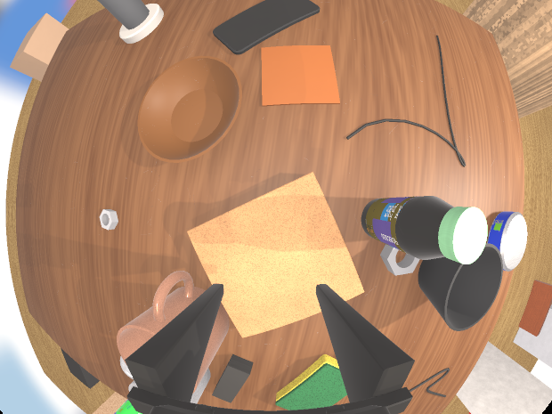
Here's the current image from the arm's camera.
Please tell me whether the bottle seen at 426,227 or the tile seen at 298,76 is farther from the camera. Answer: The tile lies farther out.
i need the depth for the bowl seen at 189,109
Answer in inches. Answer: It's 8.8 inches away.
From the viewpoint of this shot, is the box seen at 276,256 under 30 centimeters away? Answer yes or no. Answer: yes
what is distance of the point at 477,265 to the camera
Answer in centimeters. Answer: I'd estimate 16.4 centimeters.
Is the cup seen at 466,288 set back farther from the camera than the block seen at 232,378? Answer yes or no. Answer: no
